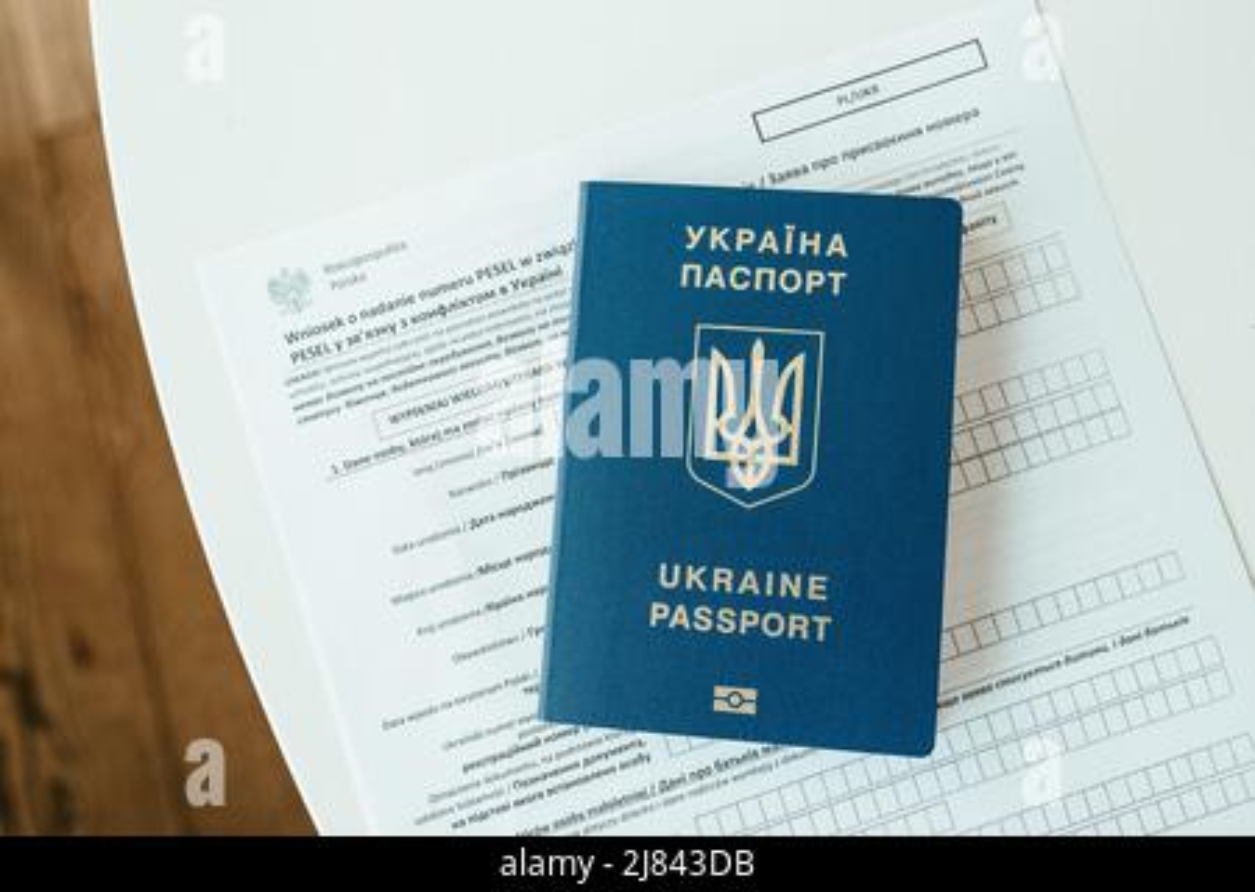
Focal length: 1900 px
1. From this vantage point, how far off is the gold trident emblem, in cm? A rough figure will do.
Roughly 44 cm.
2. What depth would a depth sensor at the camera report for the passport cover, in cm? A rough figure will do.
Roughly 44 cm.
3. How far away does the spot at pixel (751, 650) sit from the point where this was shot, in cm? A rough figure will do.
Roughly 44 cm.
